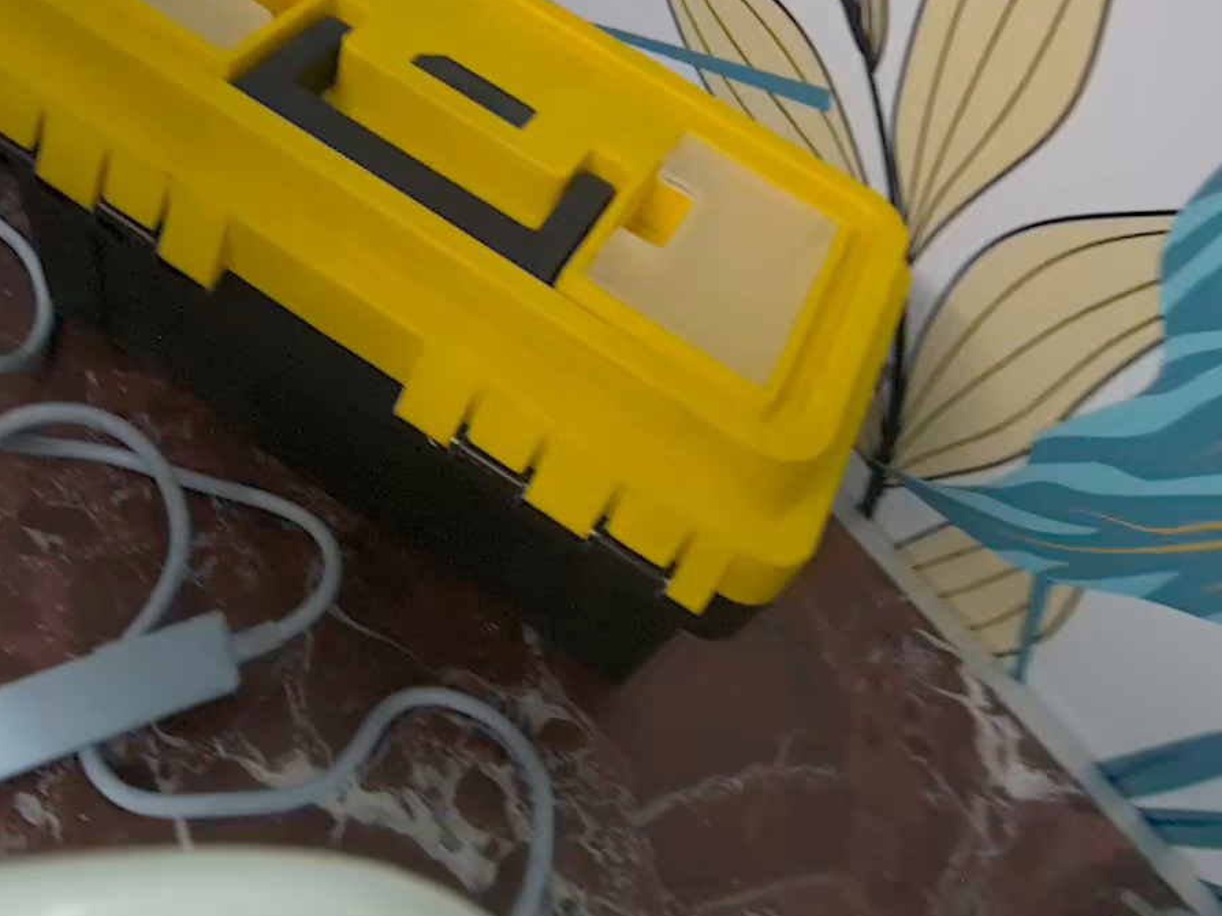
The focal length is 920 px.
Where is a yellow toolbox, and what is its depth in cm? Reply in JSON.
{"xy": [509, 280], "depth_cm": 29.0}
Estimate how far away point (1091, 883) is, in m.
0.430
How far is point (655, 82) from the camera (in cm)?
36.6
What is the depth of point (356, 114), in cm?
34.3
